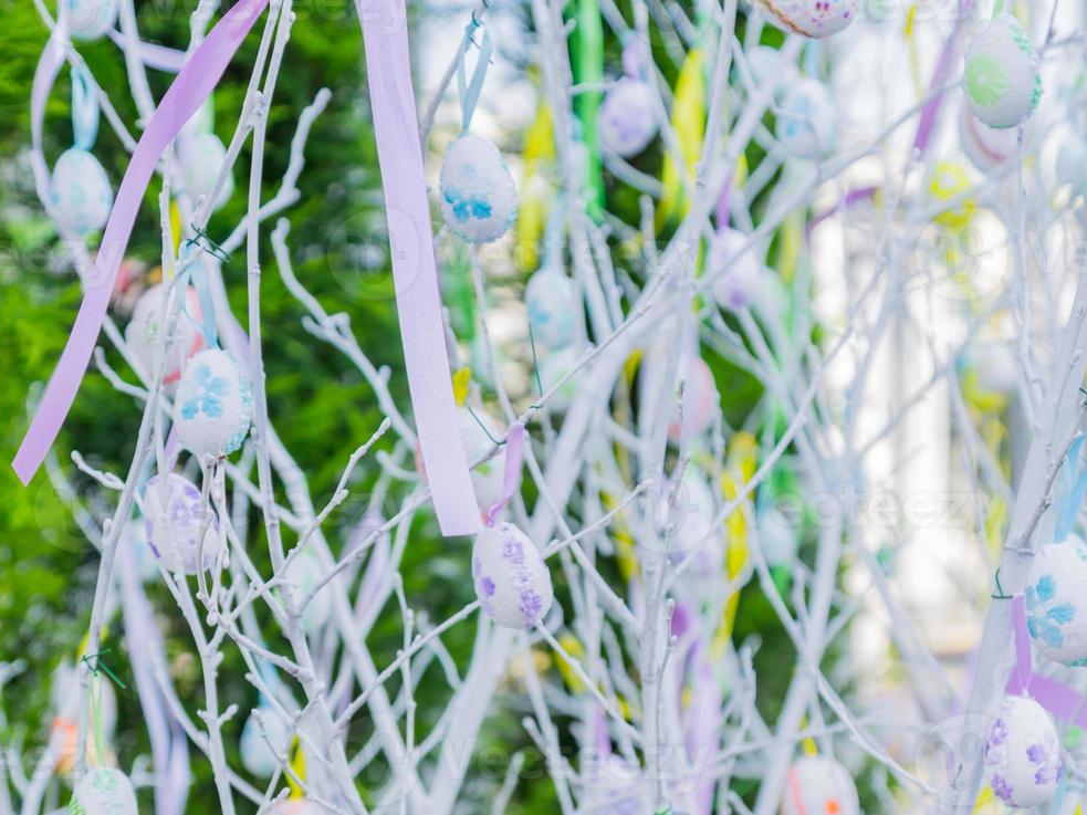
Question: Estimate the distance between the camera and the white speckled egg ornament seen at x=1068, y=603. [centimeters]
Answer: roughly 110.0cm

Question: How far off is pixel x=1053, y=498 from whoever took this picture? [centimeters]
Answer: roughly 111.9cm

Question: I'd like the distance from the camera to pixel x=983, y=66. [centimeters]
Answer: roughly 116.2cm

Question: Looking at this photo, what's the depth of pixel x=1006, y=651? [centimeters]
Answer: roughly 117.2cm

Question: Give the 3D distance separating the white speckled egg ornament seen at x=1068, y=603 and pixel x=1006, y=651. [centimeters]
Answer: roughly 7.8cm

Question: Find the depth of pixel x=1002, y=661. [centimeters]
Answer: roughly 117.1cm

